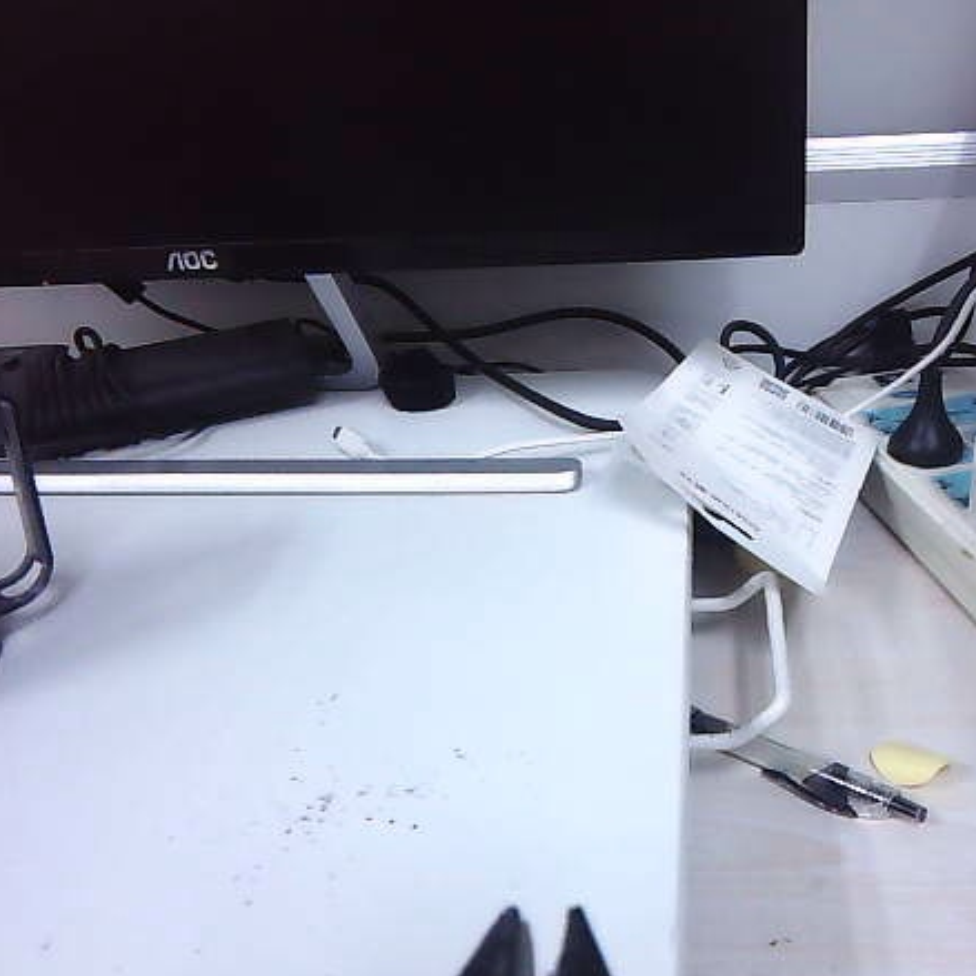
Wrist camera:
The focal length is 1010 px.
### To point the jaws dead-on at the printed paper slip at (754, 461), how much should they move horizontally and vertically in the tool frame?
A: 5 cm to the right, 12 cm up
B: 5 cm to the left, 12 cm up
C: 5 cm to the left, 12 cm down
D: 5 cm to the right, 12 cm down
D: 5 cm to the right, 12 cm down

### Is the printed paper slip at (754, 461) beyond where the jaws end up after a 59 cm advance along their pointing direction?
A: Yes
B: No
B: No

